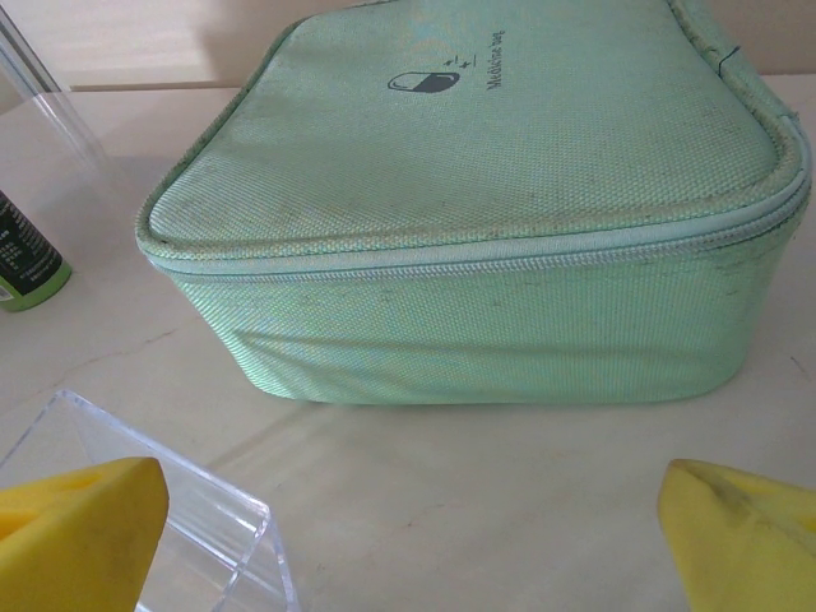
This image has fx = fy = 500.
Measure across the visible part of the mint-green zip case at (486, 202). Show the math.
True size ≈ 21.5 cm
Opposite edges: (147, 202), (807, 202)
Size in pixels = 807 - 147 = 660 px
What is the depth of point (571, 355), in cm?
16.8
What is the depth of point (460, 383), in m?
0.19
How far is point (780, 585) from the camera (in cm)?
6.5
